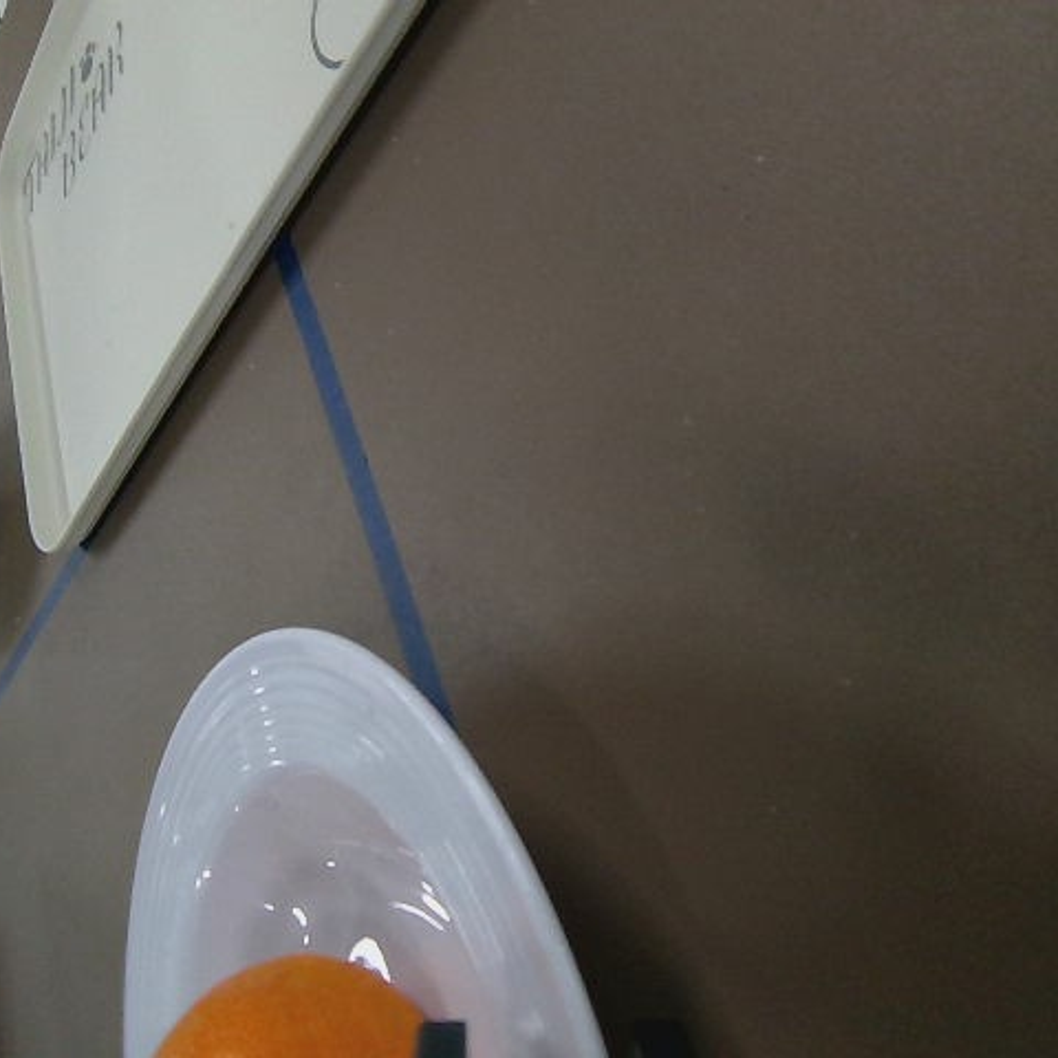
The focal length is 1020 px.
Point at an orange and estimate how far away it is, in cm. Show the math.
Pixel: (294, 1003)
Edge pixels: (195, 1006), (415, 1006)
Span in pixels = 415 − 195 = 220 px
True span ≈ 4.3 cm
Distance = focal length × true span / span in pixels = 1020 × 4.3 / 220 = 19.9 cm
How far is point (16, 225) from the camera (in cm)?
55.0
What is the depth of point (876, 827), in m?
0.161
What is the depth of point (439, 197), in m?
0.265
